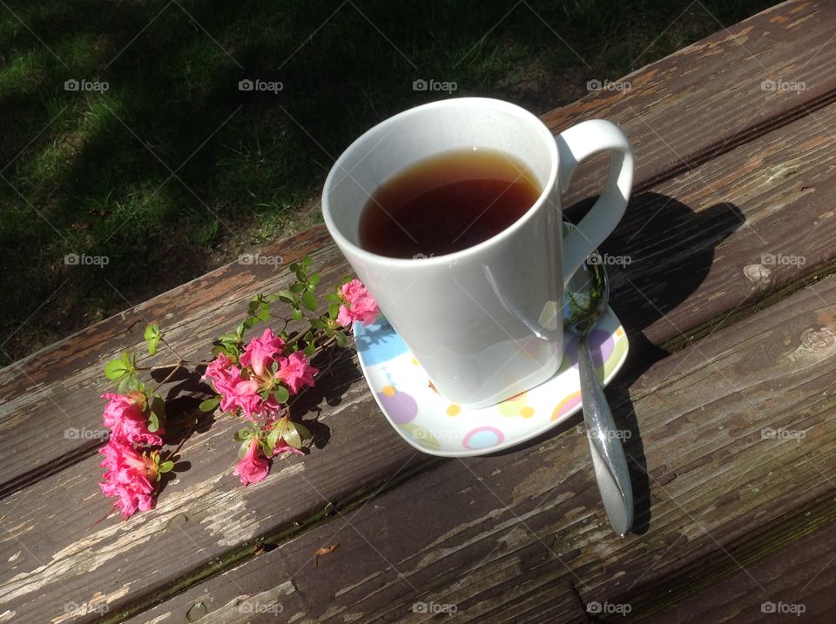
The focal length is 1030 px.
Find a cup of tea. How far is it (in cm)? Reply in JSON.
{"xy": [471, 236], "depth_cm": 40.6}
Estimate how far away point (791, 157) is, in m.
0.470
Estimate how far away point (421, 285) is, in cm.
36.1
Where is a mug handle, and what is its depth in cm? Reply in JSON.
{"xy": [610, 194], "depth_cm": 39.9}
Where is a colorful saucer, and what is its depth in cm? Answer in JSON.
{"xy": [474, 423], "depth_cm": 43.2}
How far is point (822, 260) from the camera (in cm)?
44.0
